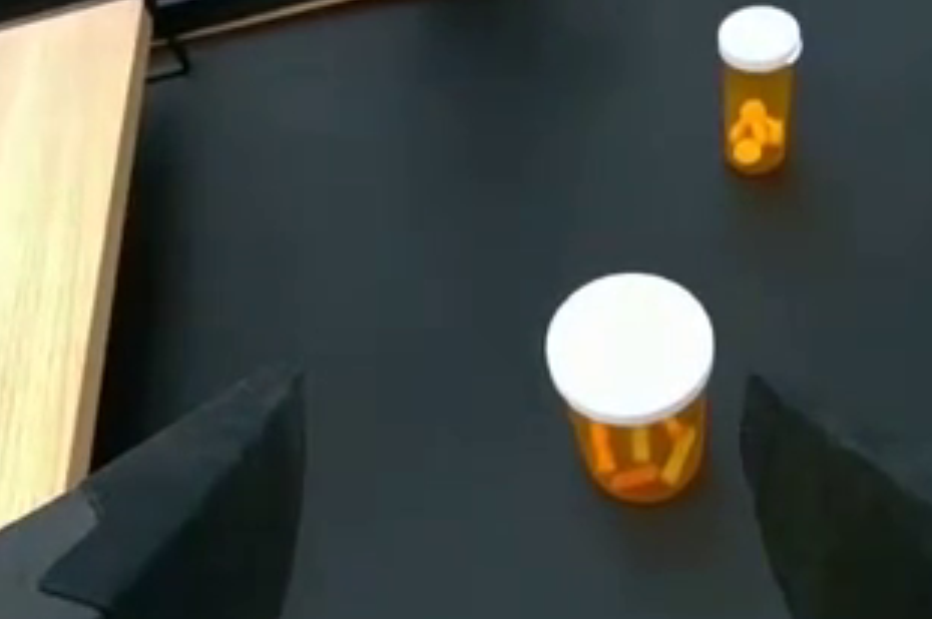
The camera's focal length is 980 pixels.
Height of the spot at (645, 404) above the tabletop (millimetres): 64
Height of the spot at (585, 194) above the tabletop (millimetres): 0
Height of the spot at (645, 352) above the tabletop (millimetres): 65
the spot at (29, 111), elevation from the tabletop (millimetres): 45
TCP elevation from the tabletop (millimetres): 199
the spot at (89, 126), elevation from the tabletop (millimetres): 44
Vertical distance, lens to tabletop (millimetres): 298
